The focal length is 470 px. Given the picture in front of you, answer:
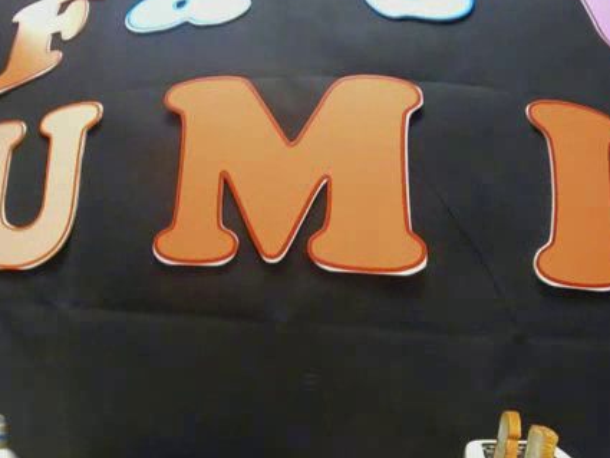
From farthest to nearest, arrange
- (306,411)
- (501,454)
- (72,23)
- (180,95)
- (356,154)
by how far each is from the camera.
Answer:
(72,23)
(180,95)
(356,154)
(306,411)
(501,454)

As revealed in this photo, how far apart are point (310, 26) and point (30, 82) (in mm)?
525

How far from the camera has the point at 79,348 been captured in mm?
591

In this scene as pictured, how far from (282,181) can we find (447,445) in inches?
18.09

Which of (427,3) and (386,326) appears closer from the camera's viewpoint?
(386,326)

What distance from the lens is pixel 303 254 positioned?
599 millimetres

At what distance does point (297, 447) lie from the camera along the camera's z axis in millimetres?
548

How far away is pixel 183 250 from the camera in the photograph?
0.613 meters

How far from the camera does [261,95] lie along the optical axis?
25.58 inches

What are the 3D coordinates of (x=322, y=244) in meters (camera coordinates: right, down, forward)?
(0.023, 0.023, 0.593)

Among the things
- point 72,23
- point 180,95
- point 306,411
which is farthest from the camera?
point 72,23

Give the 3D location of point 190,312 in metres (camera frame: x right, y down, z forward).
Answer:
(-0.156, 0.127, 0.599)

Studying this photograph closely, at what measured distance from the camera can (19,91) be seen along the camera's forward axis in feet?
2.395

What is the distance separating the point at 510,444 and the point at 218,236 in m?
0.468

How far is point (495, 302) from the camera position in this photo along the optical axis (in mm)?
555

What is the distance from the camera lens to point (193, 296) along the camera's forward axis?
604 mm

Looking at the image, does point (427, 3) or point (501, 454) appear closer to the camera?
point (501, 454)

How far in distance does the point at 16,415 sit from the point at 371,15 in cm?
93.6

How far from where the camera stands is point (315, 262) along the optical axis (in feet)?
1.946

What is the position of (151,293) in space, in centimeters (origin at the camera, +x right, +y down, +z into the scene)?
(-21.4, 9.9, 60.7)

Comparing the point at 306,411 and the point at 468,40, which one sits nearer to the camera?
the point at 306,411

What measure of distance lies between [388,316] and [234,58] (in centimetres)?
49.2

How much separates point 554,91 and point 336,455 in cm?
68.0
